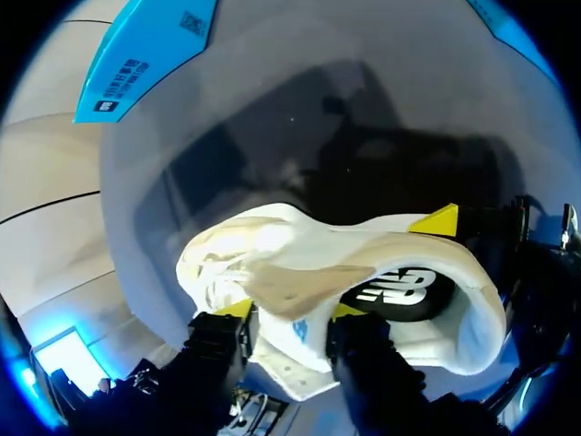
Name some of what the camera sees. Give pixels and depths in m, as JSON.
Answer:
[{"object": "dark insole", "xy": [401, 290], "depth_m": 0.121}, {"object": "tongue", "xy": [283, 286], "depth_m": 0.081}]

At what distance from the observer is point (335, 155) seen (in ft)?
0.523

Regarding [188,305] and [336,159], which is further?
[188,305]

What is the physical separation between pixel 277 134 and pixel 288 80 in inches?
2.31

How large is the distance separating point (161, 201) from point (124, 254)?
321mm

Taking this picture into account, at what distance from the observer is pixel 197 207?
23.1cm

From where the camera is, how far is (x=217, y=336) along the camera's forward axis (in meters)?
0.071

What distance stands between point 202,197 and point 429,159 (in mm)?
248

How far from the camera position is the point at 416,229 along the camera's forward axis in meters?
0.111

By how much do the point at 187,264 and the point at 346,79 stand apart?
223 mm

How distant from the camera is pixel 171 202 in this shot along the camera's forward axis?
0.251m

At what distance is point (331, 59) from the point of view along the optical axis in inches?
5.42

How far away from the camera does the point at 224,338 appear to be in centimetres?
7.0

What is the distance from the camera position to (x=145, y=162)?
0.872ft

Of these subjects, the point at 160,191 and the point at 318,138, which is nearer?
the point at 318,138

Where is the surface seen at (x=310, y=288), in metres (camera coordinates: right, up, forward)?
(0.008, -0.029, 0.076)

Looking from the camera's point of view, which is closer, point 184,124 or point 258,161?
point 258,161

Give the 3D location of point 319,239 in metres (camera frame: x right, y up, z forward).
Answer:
(0.017, -0.012, 0.112)
